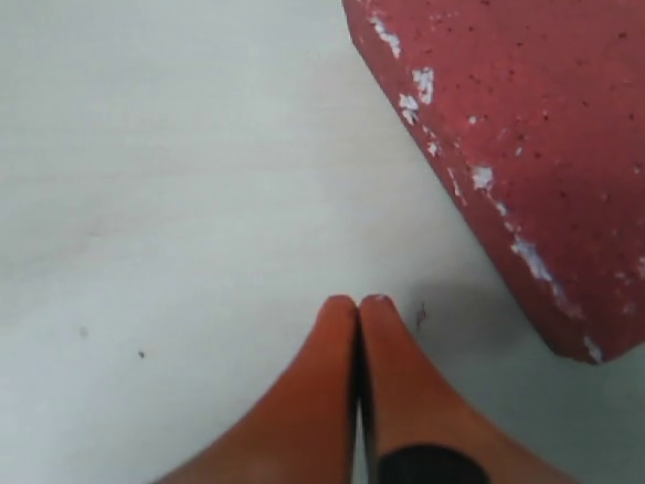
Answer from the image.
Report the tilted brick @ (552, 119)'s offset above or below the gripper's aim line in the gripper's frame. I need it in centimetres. 4.5 cm up
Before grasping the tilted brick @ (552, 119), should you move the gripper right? Yes
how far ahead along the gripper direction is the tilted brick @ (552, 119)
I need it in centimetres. Around 1.9 cm
